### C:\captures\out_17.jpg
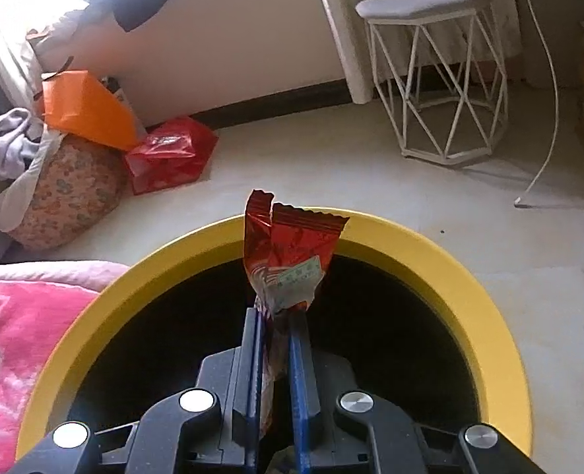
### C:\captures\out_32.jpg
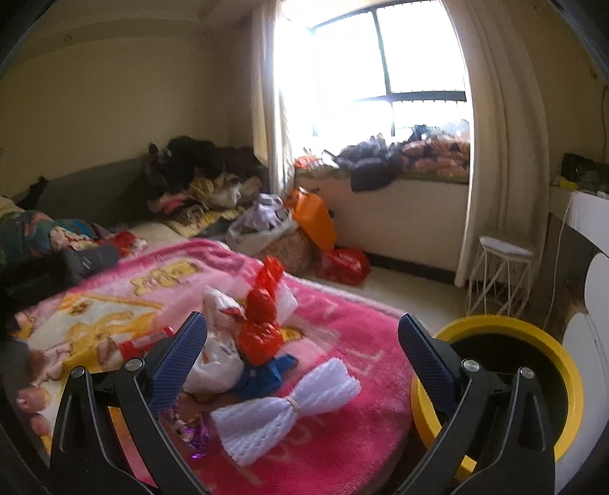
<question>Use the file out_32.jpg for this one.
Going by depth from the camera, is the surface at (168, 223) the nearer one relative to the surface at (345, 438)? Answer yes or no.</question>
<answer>No.</answer>
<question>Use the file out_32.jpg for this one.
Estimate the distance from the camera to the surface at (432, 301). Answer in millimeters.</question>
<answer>1178 millimetres.</answer>
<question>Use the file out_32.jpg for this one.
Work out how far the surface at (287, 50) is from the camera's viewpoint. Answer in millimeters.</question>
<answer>1542 millimetres.</answer>
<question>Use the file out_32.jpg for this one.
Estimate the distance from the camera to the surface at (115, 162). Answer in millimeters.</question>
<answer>1536 millimetres.</answer>
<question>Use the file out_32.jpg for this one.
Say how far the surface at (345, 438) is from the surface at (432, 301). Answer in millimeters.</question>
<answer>1228 millimetres.</answer>
